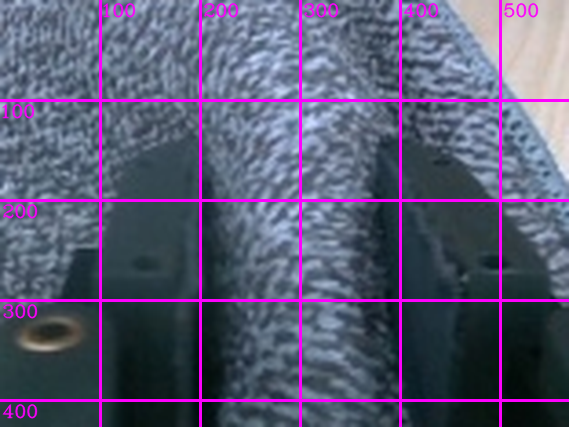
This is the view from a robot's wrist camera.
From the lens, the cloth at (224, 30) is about 10.6 centimeters away.
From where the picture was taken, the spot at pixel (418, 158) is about 9.4 centimeters away.
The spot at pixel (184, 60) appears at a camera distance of 10.6 centimeters.
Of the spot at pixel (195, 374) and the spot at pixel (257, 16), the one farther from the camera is the spot at pixel (257, 16).
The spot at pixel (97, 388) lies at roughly 6.2 centimeters from the camera.
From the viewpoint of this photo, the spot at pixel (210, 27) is 10.7 centimeters away.
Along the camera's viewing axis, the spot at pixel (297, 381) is 8.1 centimeters out.
